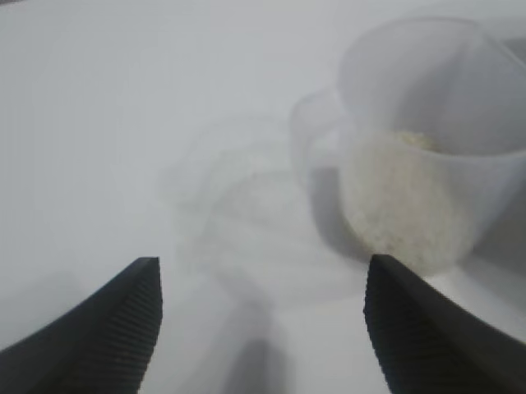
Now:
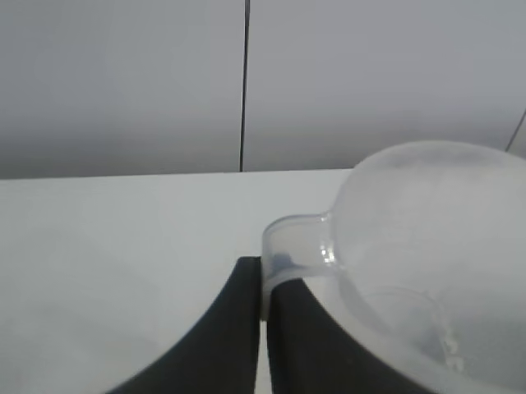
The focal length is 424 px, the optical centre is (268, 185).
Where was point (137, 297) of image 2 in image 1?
[63, 113]
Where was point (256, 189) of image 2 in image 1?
out of view
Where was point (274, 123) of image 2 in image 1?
out of view
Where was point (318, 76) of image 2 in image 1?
out of view
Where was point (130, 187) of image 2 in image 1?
[35, 14]
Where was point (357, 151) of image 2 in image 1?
out of view
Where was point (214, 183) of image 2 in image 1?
out of view
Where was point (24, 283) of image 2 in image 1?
out of view
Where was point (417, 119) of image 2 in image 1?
out of view
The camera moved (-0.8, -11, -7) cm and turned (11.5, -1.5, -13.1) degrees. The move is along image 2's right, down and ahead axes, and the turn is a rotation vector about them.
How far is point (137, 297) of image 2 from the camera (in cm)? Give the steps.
In image 1: (63, 113)
Lens distortion: small
Corrected for the turn = (63, 113) rotated by (-11.5, 1.5, 13.1) degrees = (92, 157)
Shift in y = 157 - 297 = -140 px
Pixels from centre = 157 - 185 = -28 px
Depth = (focal length * move down - pixels from centre * move ahead) / shift = (424 * (-11) - (-28) * (-7)) / (-140) = (-4664 - 196) / (-140) = -4860 / (-140) = 34.7 cm
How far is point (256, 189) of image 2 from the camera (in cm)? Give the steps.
In image 1: out of view, so can't triangulate
Depth ~ 47.7 cm
